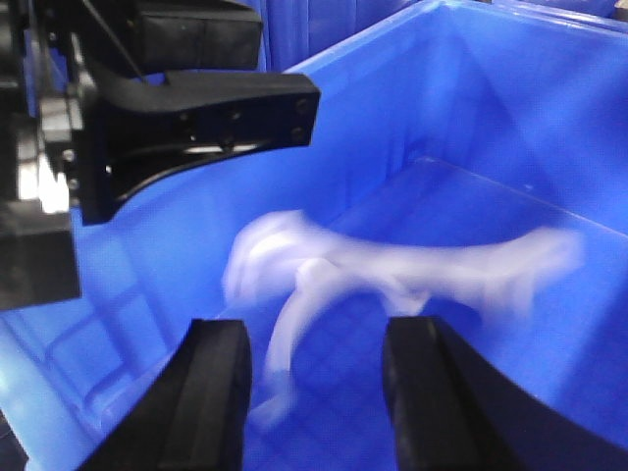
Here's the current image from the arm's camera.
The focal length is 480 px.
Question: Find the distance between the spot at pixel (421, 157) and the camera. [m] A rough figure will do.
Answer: 0.53 metres.

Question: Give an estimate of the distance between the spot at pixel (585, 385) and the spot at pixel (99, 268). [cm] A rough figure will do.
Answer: 32 centimetres.

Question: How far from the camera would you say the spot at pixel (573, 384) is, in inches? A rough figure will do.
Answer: 13 inches.

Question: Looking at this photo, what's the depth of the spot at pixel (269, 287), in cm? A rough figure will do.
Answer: 39 centimetres.

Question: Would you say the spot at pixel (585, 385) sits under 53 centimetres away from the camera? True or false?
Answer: True.

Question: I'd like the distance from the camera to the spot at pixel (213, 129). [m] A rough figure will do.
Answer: 0.14 metres.

